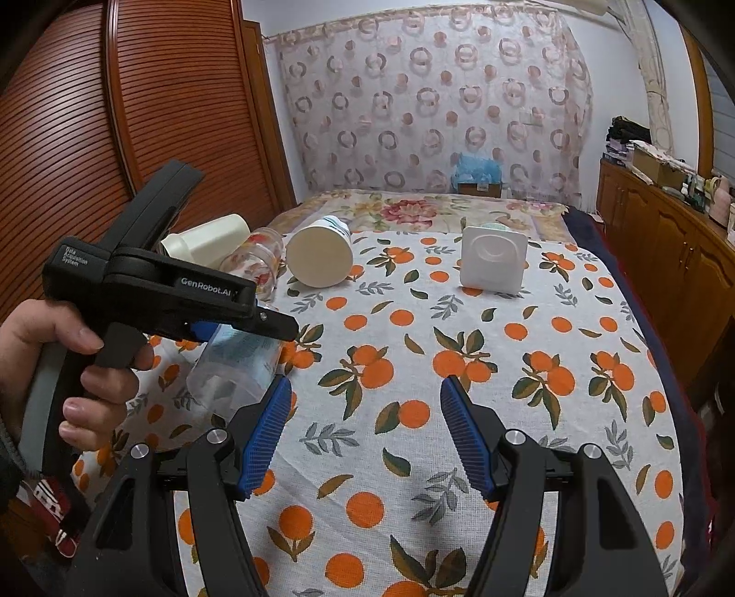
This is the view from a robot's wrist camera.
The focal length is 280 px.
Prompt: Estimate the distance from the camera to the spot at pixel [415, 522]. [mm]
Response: 118

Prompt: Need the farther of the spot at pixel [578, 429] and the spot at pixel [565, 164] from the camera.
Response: spot at pixel [565, 164]

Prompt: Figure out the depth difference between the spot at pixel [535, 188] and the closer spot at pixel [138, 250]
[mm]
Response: 1531

